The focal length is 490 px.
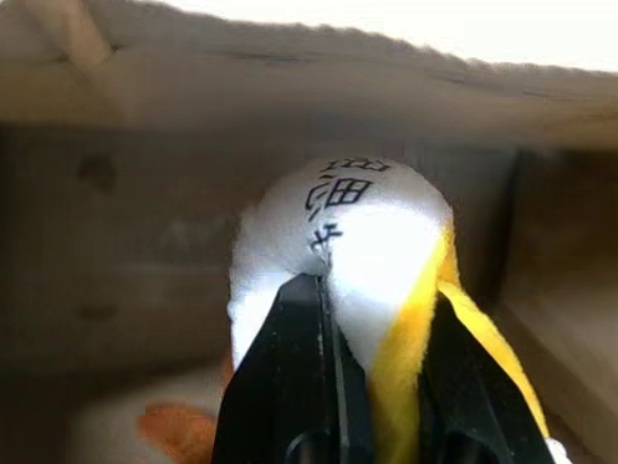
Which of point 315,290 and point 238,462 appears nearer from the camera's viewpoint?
point 238,462

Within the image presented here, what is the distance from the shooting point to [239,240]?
0.116m

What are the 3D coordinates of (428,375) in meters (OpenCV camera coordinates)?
(0.016, 0.019, 0.065)

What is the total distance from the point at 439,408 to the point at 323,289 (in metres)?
0.026

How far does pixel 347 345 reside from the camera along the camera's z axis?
0.070 metres

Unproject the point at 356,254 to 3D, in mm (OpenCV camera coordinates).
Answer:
(7, 3, 75)

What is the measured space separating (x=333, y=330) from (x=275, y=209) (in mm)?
37

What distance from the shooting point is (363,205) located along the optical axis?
8.1cm

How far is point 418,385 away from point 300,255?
0.032 metres

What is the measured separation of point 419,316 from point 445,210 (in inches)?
0.98

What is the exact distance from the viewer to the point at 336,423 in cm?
6.1

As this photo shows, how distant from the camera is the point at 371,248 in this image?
7.5cm

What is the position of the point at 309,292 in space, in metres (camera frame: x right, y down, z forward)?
(0.000, 0.010, 0.080)

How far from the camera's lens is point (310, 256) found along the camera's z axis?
0.278ft

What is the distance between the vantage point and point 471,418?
0.061 metres

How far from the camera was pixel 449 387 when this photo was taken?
0.210ft

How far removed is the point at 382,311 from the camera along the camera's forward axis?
0.069 meters

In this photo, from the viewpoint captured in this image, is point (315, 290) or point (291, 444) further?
point (315, 290)
